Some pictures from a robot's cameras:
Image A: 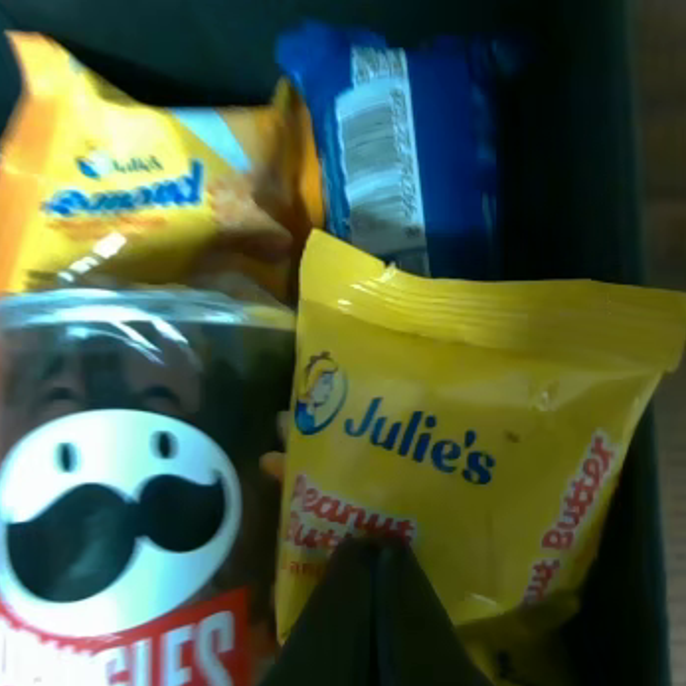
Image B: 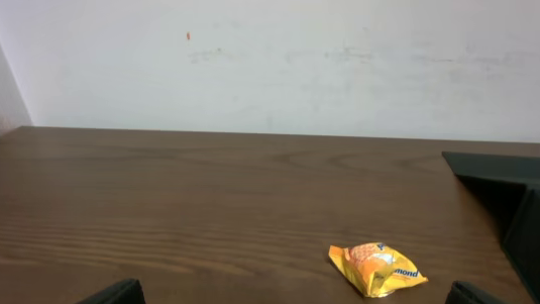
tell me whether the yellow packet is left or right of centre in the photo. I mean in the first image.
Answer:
Right
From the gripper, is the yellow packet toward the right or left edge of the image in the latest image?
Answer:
Right
